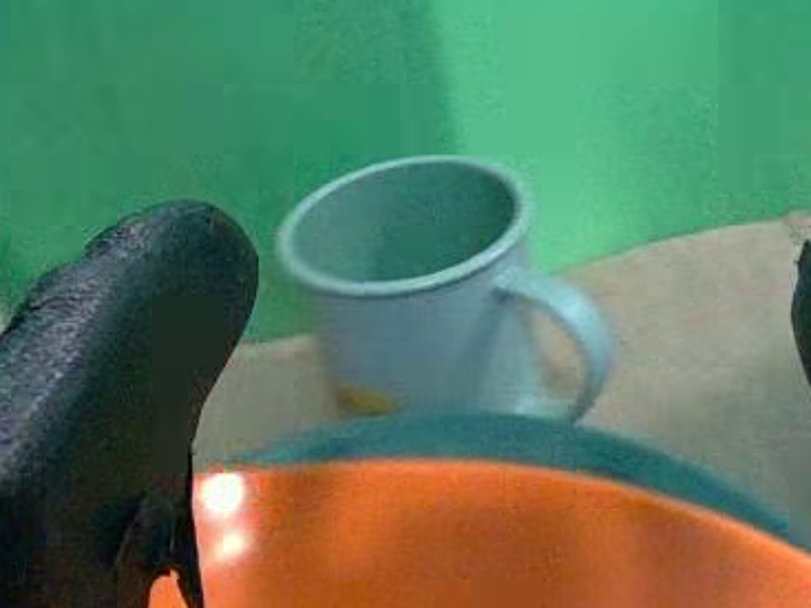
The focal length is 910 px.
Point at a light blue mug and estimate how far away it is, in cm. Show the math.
Location: (398, 339)
Edge pixels: (324, 355), (529, 267)
Span in the image = √((529 − 324)² + (355 − 267)²) = 223 px
Real span ≈ 6.9 cm
Distance from the camera = focal length × real span ÷ span in the image = 910 × 6.9 ÷ 223 = 28.2 cm
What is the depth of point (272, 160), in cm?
34.8
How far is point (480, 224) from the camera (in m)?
0.320
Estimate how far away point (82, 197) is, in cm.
34.1
